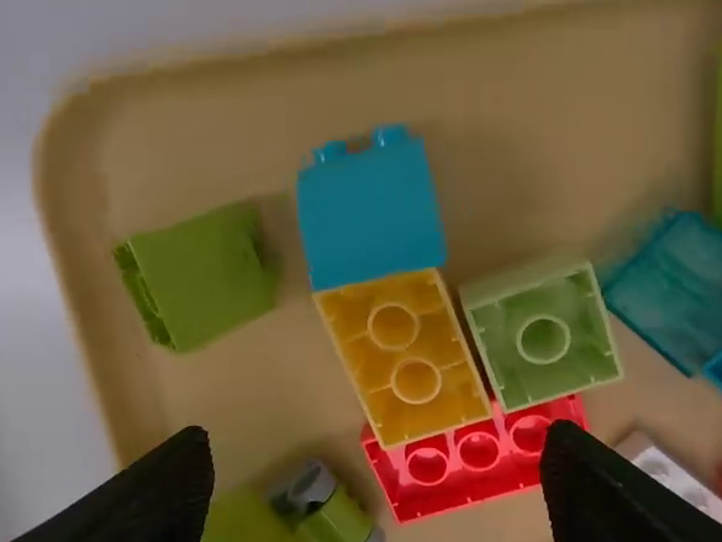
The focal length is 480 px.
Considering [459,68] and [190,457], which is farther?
[459,68]

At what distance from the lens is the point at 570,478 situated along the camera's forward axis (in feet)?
0.261

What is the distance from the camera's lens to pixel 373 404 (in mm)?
135

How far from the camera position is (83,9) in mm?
143

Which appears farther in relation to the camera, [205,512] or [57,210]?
[57,210]

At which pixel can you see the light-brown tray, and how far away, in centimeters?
[219,85], 14.3 centimeters

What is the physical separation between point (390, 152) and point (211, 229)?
5.5 centimetres

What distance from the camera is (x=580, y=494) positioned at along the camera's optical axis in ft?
0.250

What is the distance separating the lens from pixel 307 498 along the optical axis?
0.151m

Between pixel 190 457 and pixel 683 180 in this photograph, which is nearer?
pixel 190 457

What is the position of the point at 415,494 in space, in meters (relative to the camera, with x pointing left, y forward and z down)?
(-0.018, 0.156, 0.073)

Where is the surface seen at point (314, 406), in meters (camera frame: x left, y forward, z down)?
(0.016, 0.163, 0.046)

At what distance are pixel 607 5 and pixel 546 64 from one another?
20mm

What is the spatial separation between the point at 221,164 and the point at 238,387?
74 millimetres

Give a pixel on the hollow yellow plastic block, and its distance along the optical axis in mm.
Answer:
(389, 325), 131 mm

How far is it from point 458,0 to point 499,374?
10.2 cm

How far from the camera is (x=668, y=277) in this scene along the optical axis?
0.409 ft

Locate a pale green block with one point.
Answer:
(510, 317)

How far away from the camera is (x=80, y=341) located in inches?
6.28

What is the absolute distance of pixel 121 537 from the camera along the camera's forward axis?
63 mm
